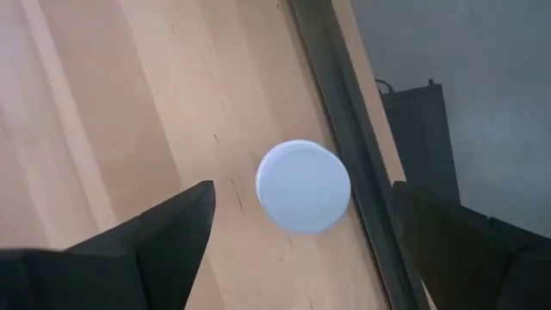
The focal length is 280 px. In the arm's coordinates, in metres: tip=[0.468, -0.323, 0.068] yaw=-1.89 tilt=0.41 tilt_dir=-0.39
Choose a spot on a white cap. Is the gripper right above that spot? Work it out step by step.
White cap: at (303, 187)
Going straight down, the gripper lands at: (303, 202)
Offset right in the image ~ -0.001 m
Offset up in the image ~ 0.006 m
Image right, in the arm's axes = (cos(yaw), sin(yaw)) = (cos(-1.89), sin(-1.89)) = (-0.314, -0.949)
Image up, in the arm's axes = (-sin(yaw), cos(yaw)) = (0.949, -0.314)
Move = offset right * image right + offset up * image up = -0.001 * (-0.314, -0.949) + 0.006 * (0.949, -0.314) = (0.006, -0.001) m
New position = tip + move = (0.468, -0.323) + (0.006, -0.001) = (0.474, -0.324) m
Length of the move = sqrt(0.006**2 + (-0.001)**2) = 0.006 m
Lined up (within 0.02 m)? 0.006 < 0.02, so yes
